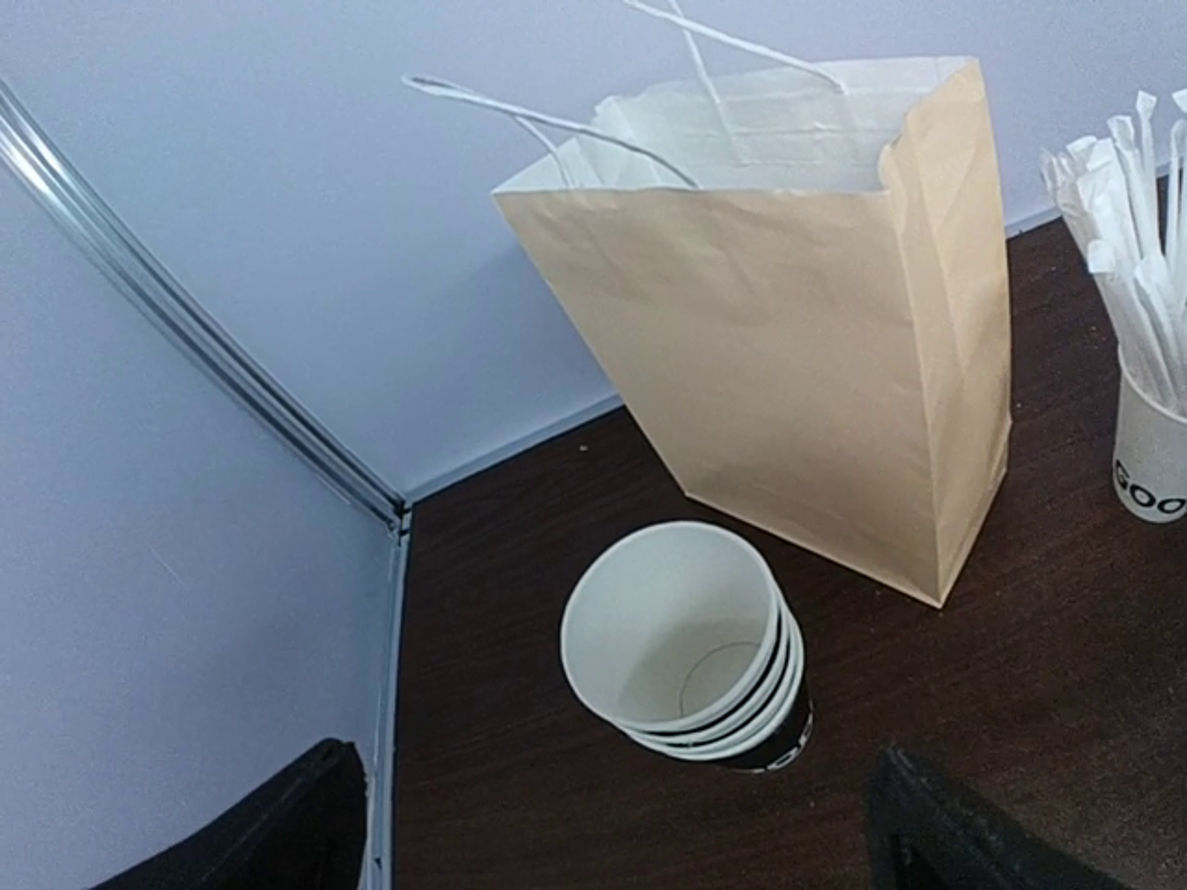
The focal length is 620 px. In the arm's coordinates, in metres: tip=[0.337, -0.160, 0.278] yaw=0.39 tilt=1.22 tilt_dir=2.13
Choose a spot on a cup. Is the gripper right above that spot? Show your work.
Cup: pixel (1152, 434)
Where the gripper would land: (826, 879)
Offset right in the image ≈ 0.227 m
Offset up in the image ≈ 0.151 m
Image right, in the arm's axes = (cos(yaw), sin(yaw)) = (cos(0.39), sin(0.39)) = (0.925, 0.380)
Image up, in the arm's axes = (-sin(yaw), cos(yaw)) = (-0.380, 0.925)
Move = offset right · image right + offset up · image up = 0.227 · (0.925, 0.380) + 0.151 · (-0.380, 0.925) = (0.153, 0.226) m
Goal = tip + move = (0.337, -0.160) + (0.153, 0.226) = (0.490, 0.066) m
Distance to move = √(0.153² + 0.226²) = 0.273 m
Lined up (within 0.02 m)? 0.273 ≥ 0.02, so no
